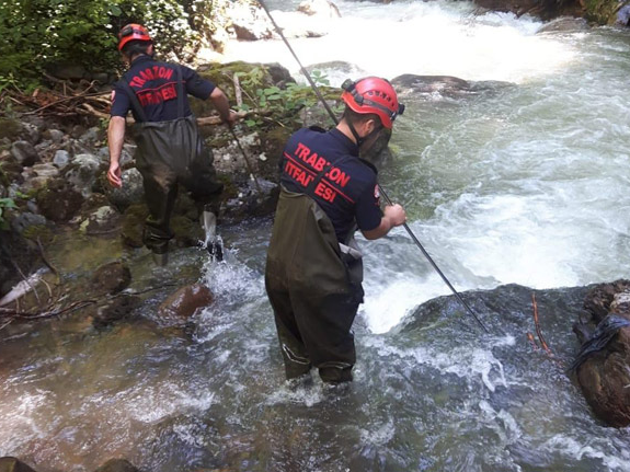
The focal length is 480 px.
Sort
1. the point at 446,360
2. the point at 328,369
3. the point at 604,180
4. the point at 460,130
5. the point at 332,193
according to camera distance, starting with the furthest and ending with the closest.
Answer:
the point at 460,130
the point at 604,180
the point at 446,360
the point at 328,369
the point at 332,193

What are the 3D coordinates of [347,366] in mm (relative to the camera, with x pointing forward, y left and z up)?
(3348, -228, -910)

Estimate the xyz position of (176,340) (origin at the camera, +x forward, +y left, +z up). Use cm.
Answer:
(409, 119, -90)

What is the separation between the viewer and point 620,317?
3.67m

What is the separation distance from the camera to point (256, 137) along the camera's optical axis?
627 centimetres

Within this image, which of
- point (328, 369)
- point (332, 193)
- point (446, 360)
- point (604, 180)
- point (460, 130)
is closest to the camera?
point (332, 193)

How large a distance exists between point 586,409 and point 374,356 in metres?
1.57

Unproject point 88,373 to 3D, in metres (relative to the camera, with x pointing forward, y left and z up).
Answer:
(3.70, 1.78, -1.08)

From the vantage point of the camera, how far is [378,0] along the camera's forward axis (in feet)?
72.1

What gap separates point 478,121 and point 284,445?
758 centimetres

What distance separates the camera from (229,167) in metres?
5.95

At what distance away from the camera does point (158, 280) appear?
476 cm

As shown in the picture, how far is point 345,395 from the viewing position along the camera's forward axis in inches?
144

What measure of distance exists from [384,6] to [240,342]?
20.4 meters

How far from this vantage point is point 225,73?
289 inches

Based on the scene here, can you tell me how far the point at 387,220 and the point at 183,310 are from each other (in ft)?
7.60

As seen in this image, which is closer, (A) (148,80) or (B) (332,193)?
(B) (332,193)

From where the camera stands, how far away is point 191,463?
3.08 metres

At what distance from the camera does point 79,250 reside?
16.5ft

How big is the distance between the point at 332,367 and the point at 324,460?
595 millimetres

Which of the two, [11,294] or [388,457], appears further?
[11,294]

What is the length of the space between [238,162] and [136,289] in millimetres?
2153

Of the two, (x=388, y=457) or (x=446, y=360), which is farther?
(x=446, y=360)
